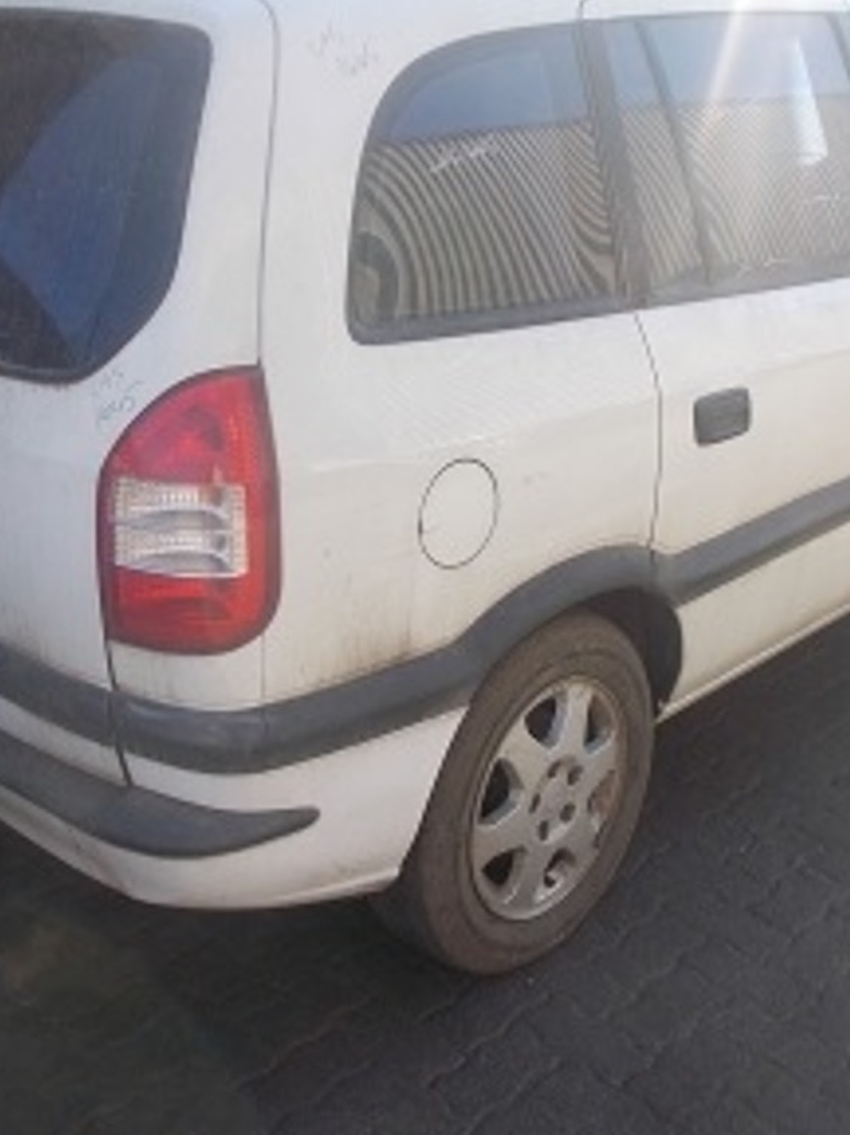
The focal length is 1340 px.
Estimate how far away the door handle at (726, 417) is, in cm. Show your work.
Edge pixels: (693, 416), (752, 416)
Physical size ≈ 10.2 cm
Apparent size = 752 − 693 = 59 px
Depth = focal length × physical size / apparent size = 1340 × 10.2 / 59 = 231.7 cm
